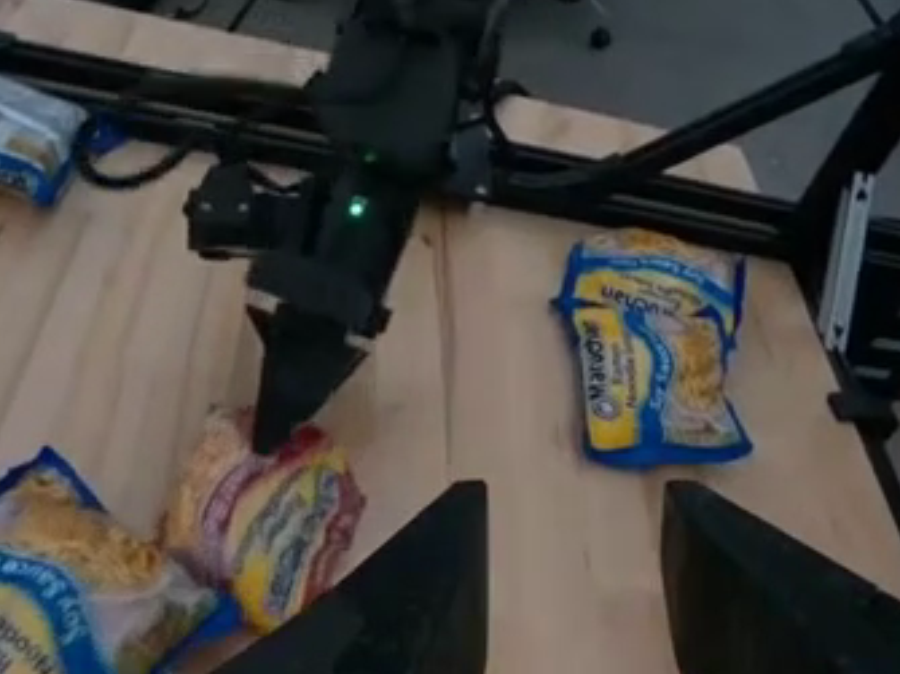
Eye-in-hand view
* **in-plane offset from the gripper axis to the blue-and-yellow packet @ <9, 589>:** Left by 23.6 cm, then down by 16.7 cm
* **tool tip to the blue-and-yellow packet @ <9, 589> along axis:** 23.5 cm
